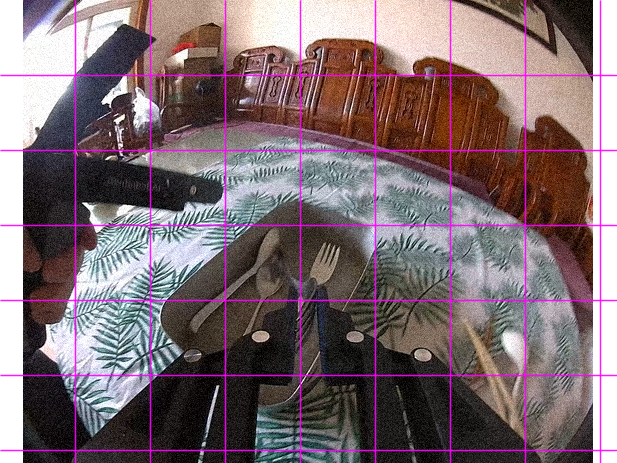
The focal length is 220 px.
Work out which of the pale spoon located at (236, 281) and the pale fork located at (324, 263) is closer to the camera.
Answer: The pale spoon.
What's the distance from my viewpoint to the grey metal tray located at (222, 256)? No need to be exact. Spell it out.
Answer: One hundred ninety-four millimetres.
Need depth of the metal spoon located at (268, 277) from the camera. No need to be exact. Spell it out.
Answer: Two hundred thirty-one millimetres.
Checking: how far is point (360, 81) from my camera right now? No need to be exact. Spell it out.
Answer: One thousand fifteen millimetres.
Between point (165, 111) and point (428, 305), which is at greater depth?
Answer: Point (165, 111).
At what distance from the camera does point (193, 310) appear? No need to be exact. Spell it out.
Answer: One hundred seventy-four millimetres.
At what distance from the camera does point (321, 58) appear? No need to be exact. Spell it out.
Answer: One thousand forty-six millimetres.
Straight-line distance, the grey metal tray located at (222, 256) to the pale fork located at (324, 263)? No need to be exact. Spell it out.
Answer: One hundred seventeen millimetres.
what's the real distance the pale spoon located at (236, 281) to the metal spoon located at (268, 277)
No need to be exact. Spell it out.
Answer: Thirty-five millimetres.
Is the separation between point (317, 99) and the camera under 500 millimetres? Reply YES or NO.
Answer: NO.
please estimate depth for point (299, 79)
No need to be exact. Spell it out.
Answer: One thousand one hundred seventy-nine millimetres.
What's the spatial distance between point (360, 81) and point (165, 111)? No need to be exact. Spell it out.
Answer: One thousand three hundred ninety-eight millimetres.
